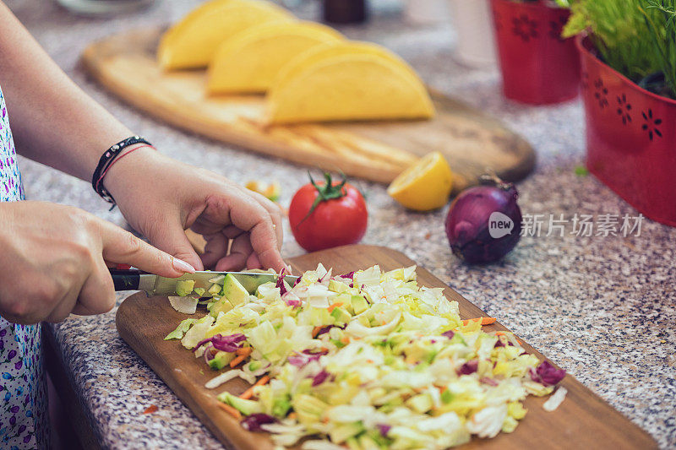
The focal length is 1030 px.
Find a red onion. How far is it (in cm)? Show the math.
Pixel: (484, 222)
Opposite edges: (463, 259), (506, 183)
Span in pixels = √((506 - 463)² + (259 - 183)²) = 87 px
Real span ≈ 7.3 cm
Distance = focal length · real span / span in pixels = 1030 · 7.3 / 87 = 86.4 cm
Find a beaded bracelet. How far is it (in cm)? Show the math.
Pixel: (109, 162)
Opposite edges: (95, 191), (132, 136)
Span in pixels = √((132 - 95)² + (191 - 136)²) = 66 px
Real span ≈ 5.4 cm
Distance = focal length · real span / span in pixels = 1030 · 5.4 / 66 = 84.3 cm
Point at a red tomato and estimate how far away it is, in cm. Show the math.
Pixel: (327, 214)
Opposite edges: (289, 220), (365, 209)
Span in pixels = √((365 - 289)² + (220 - 209)²) = 77 px
Real span ≈ 6.7 cm
Distance = focal length · real span / span in pixels = 1030 · 6.7 / 77 = 89.6 cm
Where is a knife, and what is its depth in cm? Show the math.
Pixel: (198, 278)
Opposite edges: (112, 281), (297, 278)
Span in pixels = √((297 - 112)² + (281 - 278)²) = 185 px
Real span ≈ 14.1 cm
Distance = focal length · real span / span in pixels = 1030 · 14.1 / 185 = 78.5 cm
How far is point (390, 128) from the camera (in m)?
1.118
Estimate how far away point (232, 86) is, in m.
1.205
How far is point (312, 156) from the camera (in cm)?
107.5
